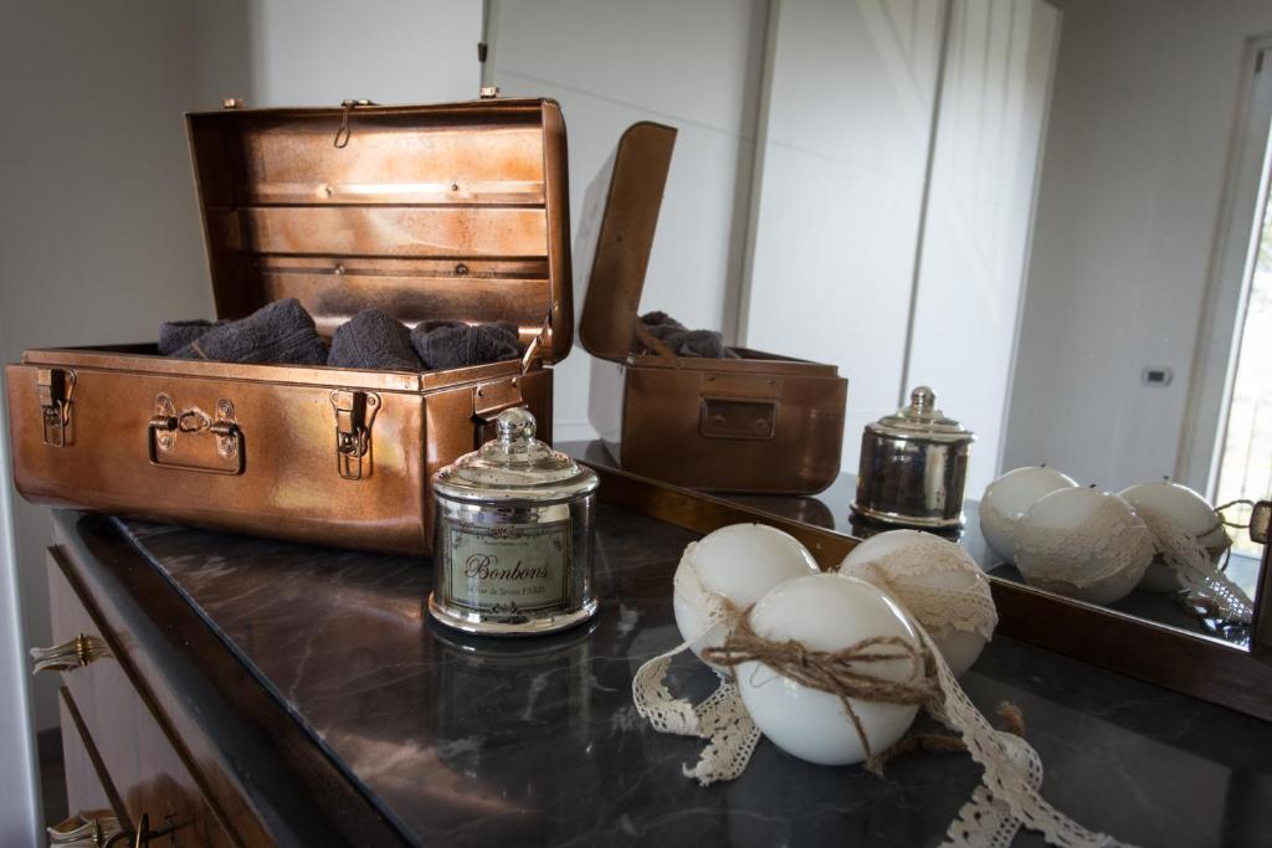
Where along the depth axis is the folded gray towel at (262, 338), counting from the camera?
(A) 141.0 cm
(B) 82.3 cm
(B) 82.3 cm
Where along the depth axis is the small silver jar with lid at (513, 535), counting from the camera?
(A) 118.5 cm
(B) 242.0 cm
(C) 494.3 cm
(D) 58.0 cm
(D) 58.0 cm
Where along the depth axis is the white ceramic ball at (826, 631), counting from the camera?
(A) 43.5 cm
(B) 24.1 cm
(A) 43.5 cm
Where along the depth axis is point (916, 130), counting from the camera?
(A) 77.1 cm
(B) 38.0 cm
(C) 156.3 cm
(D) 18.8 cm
(A) 77.1 cm
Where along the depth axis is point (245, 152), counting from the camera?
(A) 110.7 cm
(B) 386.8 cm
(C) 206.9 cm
(A) 110.7 cm
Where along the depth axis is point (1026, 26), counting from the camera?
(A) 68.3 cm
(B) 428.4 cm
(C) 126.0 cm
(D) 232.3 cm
(A) 68.3 cm
